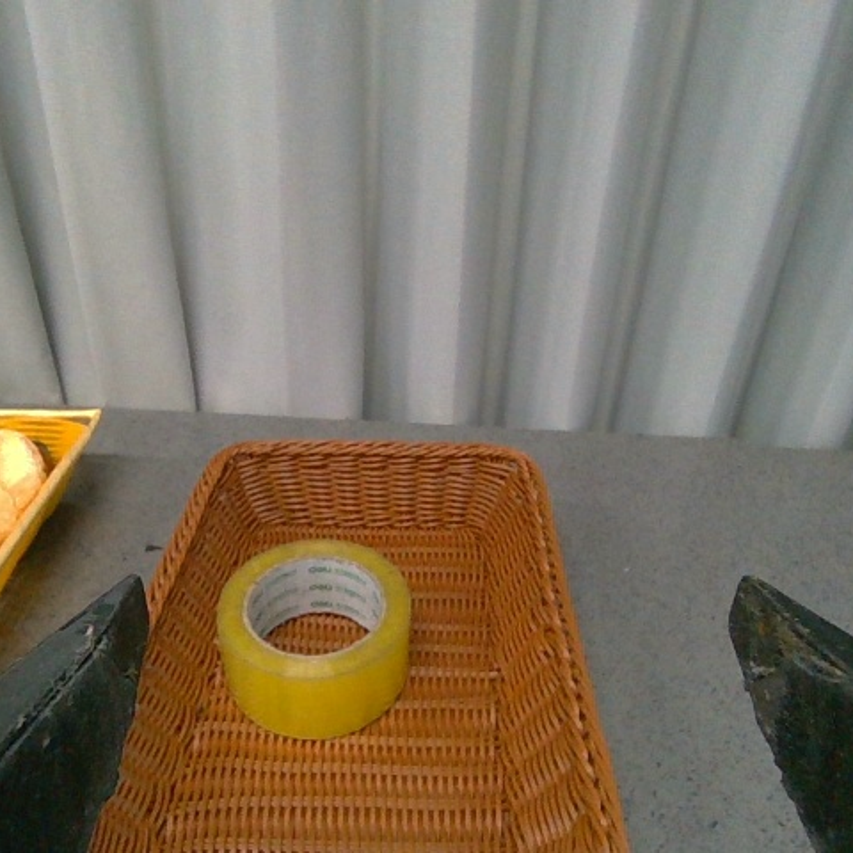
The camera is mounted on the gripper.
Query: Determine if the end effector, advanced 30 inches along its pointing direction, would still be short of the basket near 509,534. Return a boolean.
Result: false
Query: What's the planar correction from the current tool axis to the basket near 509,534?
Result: It's 9 centimeters right and 24 centimeters down.
